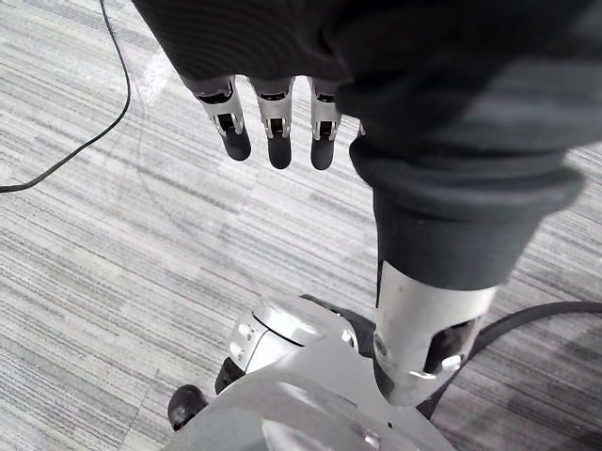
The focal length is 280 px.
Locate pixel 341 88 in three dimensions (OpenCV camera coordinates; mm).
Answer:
(8, -34, 67)

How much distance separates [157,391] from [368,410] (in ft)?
1.62

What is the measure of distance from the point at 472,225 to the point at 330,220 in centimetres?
49.9

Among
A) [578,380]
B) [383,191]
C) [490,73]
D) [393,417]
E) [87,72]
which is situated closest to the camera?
[490,73]

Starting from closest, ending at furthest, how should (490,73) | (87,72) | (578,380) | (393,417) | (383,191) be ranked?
(490,73) < (383,191) < (393,417) < (578,380) < (87,72)

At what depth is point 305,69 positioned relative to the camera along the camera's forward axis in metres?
0.08

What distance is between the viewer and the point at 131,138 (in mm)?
605

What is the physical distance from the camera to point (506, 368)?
50.7cm

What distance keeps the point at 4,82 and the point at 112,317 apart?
0.61 meters

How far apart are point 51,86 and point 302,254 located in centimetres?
67.9

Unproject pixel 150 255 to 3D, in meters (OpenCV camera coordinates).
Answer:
(-0.312, 0.041, 0.561)

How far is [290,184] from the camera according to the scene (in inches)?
22.71

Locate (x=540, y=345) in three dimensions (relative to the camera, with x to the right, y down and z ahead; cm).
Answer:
(41.7, 20.0, 51.2)

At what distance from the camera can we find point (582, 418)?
489mm

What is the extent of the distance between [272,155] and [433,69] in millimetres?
158

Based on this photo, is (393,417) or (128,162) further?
(128,162)

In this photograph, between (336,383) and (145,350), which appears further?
(145,350)

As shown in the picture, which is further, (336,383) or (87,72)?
(87,72)

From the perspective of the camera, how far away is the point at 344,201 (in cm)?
56.7

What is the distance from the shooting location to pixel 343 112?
0.227 feet

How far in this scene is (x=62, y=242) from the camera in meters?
0.57

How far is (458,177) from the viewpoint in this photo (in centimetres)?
5.7
